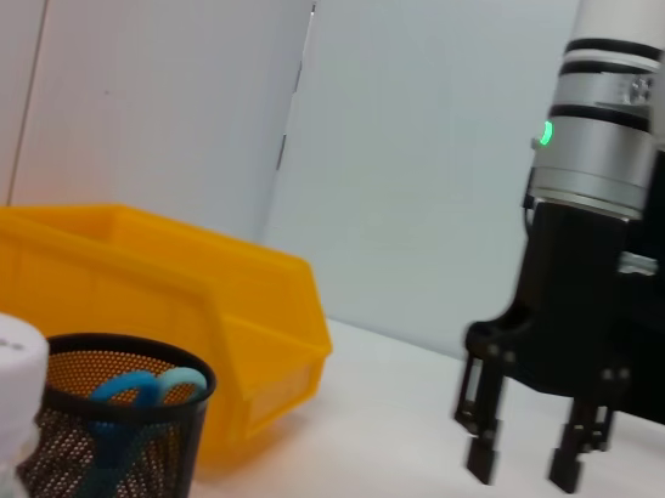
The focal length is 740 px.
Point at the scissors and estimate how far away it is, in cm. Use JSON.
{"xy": [141, 392], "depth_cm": 30.0}
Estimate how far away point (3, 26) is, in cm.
47.6
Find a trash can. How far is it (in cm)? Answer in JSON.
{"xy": [155, 293], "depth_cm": 45.7}
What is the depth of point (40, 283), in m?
0.490
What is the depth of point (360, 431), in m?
0.571
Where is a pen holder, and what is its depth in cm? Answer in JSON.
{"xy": [106, 424], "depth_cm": 28.9}
